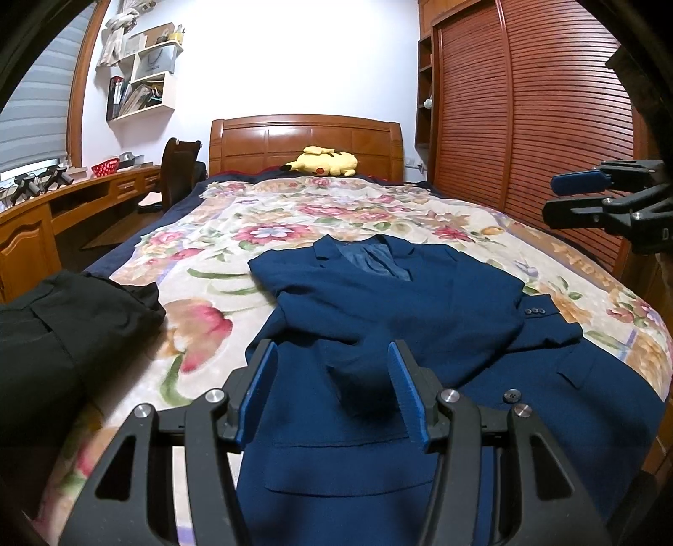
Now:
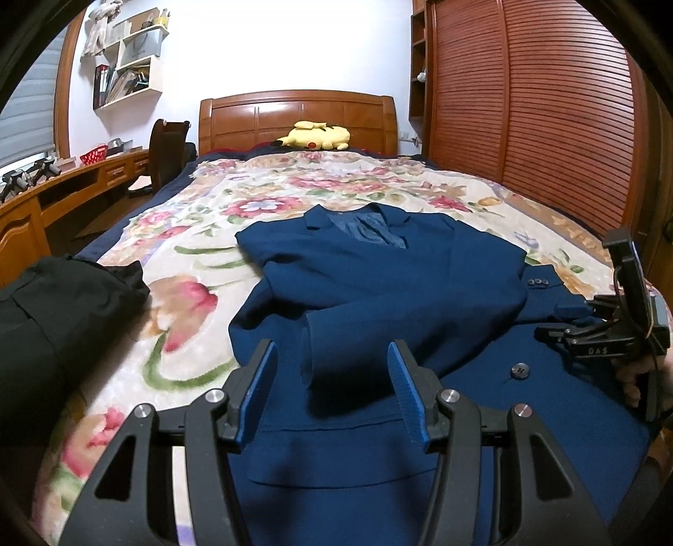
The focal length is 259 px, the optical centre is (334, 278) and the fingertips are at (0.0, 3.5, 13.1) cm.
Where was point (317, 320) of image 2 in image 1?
[328, 348]
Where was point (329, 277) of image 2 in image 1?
[339, 309]
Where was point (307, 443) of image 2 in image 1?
[317, 457]
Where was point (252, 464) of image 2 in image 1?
[267, 474]
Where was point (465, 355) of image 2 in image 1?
[459, 381]
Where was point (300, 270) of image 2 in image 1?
[312, 301]
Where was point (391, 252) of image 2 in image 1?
[396, 283]
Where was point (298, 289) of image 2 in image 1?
[310, 319]
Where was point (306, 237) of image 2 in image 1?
[316, 268]
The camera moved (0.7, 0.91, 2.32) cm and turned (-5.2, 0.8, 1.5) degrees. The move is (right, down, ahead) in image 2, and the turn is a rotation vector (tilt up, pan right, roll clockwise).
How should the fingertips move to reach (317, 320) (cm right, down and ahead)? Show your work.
Match in image 1: (328, 348)
Lens distortion: small
Corrected for the turn = (328, 348) rotated by (5.2, -0.8, -1.5) degrees = (326, 324)
Shift in x = 326 - 317 = 9 px, too small to triangulate
Depth ~ 16.9 cm
Right of the camera = (x - centre x) * depth / focal length = (317 - 334) * 16.9 / 259 = -1.1 cm
Down from the camera = (y - centre y) * depth / focal length = (320 - 278) * 16.9 / 259 = 2.7 cm
Offset = (right, down, depth) - fingertips = (-1.1, 2.7, 16.9) - (0.0, 3.5, 13.1) = (-1.1, -0.8, 3.8) cm
Is that point where the fingertips would close? no
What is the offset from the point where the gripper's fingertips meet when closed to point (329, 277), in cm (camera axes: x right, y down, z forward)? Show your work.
Match in image 1: (339, 309)
Lens distortion: small
Corrected for the turn = (339, 309) rotated by (5.2, -0.8, -1.5) degrees = (336, 285)
Shift in y = 285 - 277 = 8 px, too small to triangulate
Depth ~ 27.9 cm
Right of the camera = (x - centre x) * depth / focal length = (329 - 334) * 27.9 / 259 = -0.5 cm
Down from the camera = (y - centre y) * depth / focal length = (277 - 278) * 27.9 / 259 = -0.1 cm
Offset = (right, down, depth) - fingertips = (-0.5, -0.1, 27.9) - (0.0, 3.5, 13.1) = (-0.5, -3.6, 14.8) cm
Is that point where the fingertips would close? no
